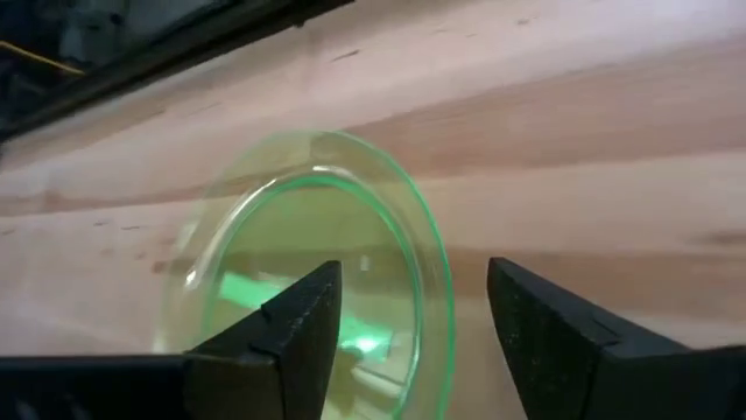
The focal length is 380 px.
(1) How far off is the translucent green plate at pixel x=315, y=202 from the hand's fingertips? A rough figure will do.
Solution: It's 77mm.
